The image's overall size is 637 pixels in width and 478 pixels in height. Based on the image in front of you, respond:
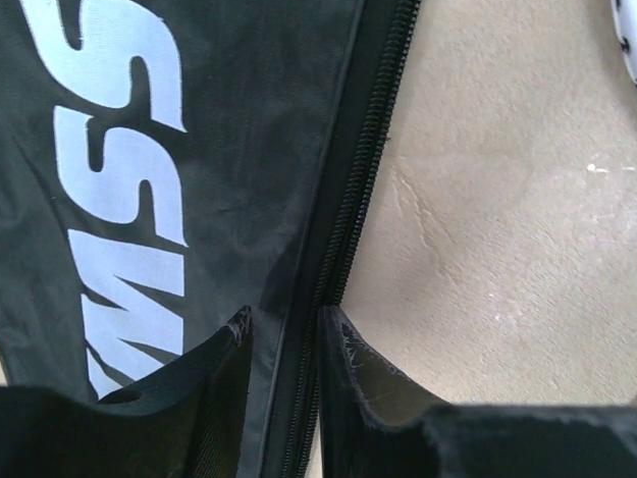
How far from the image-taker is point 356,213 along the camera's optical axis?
0.454 ft

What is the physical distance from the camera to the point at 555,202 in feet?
0.415

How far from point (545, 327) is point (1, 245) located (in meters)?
0.212

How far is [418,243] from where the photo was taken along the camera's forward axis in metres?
0.141

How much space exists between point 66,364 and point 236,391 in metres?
0.138

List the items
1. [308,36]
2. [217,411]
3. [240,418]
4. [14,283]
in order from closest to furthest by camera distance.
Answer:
[217,411] < [240,418] < [308,36] < [14,283]

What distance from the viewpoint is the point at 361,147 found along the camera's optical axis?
131 millimetres

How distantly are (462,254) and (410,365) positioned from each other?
1.77 inches

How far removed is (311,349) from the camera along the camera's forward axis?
0.154m

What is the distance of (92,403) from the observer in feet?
0.652

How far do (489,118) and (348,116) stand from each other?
4.0 centimetres

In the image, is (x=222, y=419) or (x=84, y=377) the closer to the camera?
(x=222, y=419)

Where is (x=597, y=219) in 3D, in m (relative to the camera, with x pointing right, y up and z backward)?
(0.080, 0.006, -0.125)

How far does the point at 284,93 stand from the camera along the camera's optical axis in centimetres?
13.3

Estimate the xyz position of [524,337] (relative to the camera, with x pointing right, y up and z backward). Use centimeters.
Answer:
(6.6, -3.2, -14.1)

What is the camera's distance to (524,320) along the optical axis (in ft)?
0.457

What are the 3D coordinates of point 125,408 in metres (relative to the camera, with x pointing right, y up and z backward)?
(-0.029, -0.025, -0.065)

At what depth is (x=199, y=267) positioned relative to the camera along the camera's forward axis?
16.1 cm

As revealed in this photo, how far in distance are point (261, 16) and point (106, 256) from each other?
107mm

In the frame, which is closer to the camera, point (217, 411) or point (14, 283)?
point (217, 411)

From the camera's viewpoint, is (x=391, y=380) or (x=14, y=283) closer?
(x=391, y=380)

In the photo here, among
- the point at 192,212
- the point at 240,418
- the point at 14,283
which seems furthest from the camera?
the point at 14,283

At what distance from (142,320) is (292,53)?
118mm
